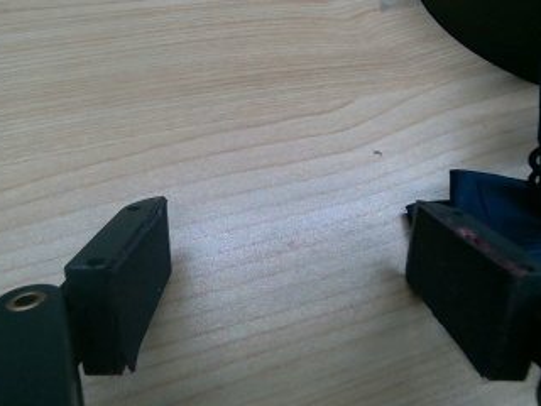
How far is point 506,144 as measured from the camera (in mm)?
135

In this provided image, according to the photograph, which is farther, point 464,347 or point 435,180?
point 435,180

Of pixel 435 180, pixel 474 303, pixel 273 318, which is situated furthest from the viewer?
pixel 435 180

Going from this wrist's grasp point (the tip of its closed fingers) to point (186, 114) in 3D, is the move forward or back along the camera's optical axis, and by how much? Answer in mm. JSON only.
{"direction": "forward", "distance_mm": 19}

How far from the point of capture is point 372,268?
0.11 meters

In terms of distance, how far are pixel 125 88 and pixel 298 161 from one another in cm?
7.2

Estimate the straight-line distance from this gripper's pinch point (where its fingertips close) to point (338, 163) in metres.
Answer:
0.03

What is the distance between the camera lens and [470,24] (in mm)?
154

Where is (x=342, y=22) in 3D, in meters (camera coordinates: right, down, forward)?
(0.032, -0.080, 0.165)

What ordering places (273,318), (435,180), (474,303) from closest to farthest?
(474,303)
(273,318)
(435,180)

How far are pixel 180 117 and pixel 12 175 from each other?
5.8cm

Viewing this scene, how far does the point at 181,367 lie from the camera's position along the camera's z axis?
92 mm

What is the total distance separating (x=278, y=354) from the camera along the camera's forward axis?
0.10 meters

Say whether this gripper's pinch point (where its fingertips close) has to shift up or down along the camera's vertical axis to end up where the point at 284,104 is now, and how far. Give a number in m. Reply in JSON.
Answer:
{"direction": "up", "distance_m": 0.045}

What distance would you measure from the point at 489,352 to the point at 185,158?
9.8cm

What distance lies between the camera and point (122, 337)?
65 mm

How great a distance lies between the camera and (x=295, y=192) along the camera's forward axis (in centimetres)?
11.9

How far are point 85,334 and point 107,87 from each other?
104mm

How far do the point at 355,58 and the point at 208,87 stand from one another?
6.2 cm

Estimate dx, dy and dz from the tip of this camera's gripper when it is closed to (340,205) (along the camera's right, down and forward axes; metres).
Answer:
(0.018, -0.007, 0.004)

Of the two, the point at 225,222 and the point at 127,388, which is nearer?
the point at 127,388

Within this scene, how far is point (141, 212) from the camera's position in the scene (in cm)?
8.3

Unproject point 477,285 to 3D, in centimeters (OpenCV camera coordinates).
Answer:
(3.9, 1.6, 7.1)

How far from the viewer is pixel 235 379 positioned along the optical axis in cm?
9.1

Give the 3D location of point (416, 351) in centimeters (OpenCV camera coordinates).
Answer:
(3.8, 3.9, 9.8)

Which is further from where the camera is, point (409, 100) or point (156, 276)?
point (409, 100)

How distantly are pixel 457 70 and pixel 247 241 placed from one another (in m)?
0.11
